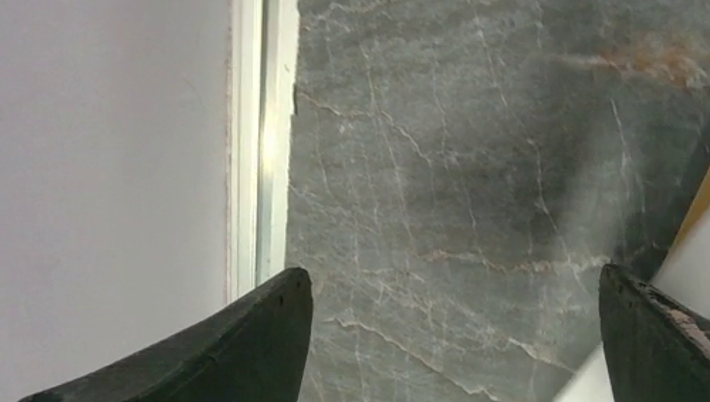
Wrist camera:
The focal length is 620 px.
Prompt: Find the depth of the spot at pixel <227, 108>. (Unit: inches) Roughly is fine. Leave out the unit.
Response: 11

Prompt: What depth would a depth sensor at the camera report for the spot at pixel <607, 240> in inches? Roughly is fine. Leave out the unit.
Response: 6

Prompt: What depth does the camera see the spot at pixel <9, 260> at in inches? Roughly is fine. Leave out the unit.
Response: 10

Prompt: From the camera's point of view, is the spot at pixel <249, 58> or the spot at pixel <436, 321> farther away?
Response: spot at pixel <249, 58>

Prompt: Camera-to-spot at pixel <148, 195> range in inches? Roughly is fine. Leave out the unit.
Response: 11

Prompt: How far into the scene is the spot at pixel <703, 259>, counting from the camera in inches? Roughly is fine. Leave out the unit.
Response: 5

